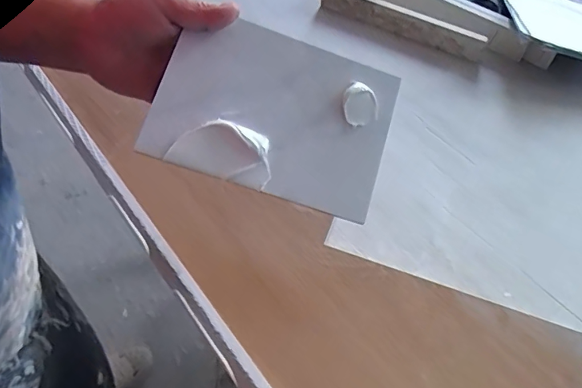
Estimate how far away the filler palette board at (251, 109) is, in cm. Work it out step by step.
Edges: (161, 79), (384, 150)
Actual size ~ 19.1 cm
Size in pixels = sqrt((384 - 161)**2 + (150 - 79)**2) = 234 px
Focal length ~ 450 px
Depth = focal length * actual size / size in pixels = 450 * 19.1 / 234 = 36.7 cm
